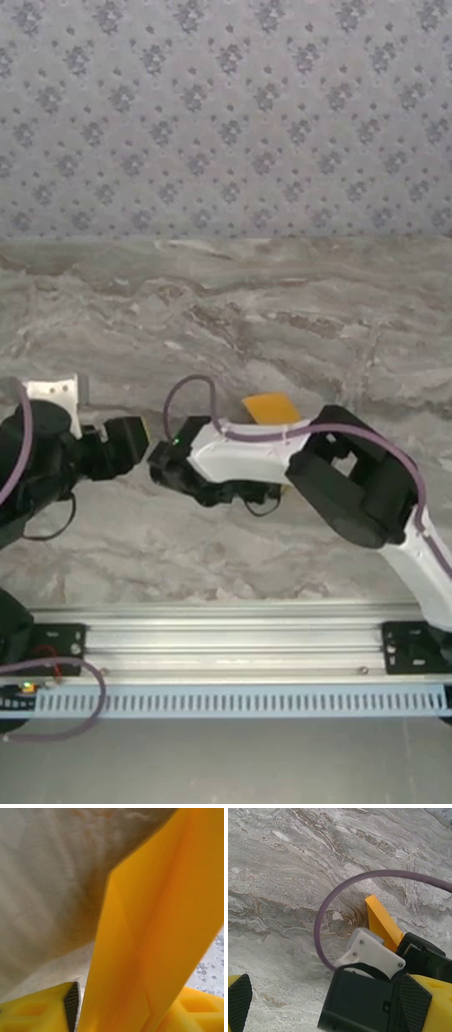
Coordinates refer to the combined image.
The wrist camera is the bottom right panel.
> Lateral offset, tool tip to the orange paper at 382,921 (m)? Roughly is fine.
About 0.10 meters to the right.
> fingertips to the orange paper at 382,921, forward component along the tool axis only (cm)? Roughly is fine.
Around 23 centimeters to go.
